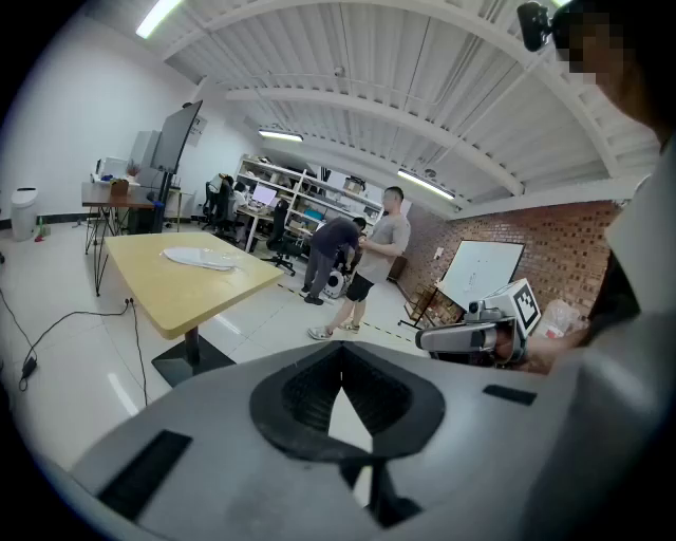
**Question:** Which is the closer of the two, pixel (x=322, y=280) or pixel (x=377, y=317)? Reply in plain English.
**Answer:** Pixel (x=322, y=280) is in front.

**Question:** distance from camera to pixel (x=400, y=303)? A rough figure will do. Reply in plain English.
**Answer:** It's 390 cm away.

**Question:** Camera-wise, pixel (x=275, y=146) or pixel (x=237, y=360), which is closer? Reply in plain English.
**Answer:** Pixel (x=237, y=360).

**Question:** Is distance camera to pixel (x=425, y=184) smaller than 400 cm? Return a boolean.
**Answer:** true

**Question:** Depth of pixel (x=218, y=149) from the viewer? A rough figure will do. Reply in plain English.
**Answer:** Depth: 266 cm.

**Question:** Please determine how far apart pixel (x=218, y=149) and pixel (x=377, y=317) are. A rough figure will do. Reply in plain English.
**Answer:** 498 cm or so.

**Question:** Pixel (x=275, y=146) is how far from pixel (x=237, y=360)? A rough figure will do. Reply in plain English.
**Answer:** Roughly 524 cm.

